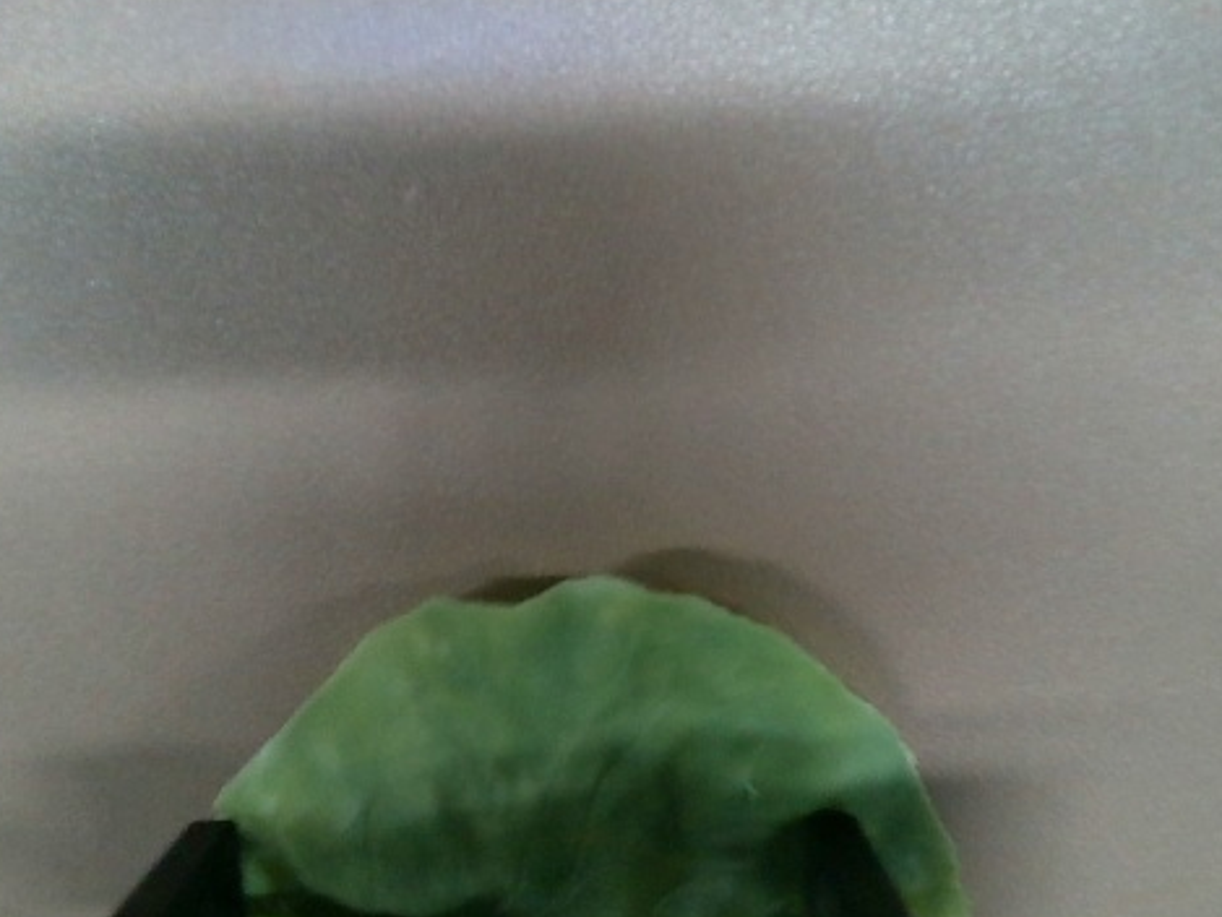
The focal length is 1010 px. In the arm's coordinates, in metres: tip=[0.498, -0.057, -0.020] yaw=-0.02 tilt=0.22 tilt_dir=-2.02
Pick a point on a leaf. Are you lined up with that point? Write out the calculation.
Leaf: at (584, 874)
Going straight down, the gripper lands at: (525, 837)
Gap right in the image ≈ 0.012 m
Gap up in the image ≈ 0.012 m (measured in the arm's xy plane; from this camera angle, the point appears below the landing spot)
Image right, in the arm's axes = (cos(yaw), sin(yaw)) = (cos(-0.02), sin(-0.02)) = (1.000, -0.020)
Image up, in the arm's axes = (-sin(yaw), cos(yaw)) = (0.020, 1.000)
Move = gap right · image right + gap up · image up = 0.012 · (1.000, -0.020) + 0.012 · (0.020, 1.000) = (0.012, 0.012) m
Target = tip + move = (0.498, -0.057) + (0.012, 0.012) = (0.510, -0.045) m
Distance to move = √(0.012² + 0.012²) = 0.017 m
Lined up (within 0.02 m)? 0.017 < 0.02, so yes
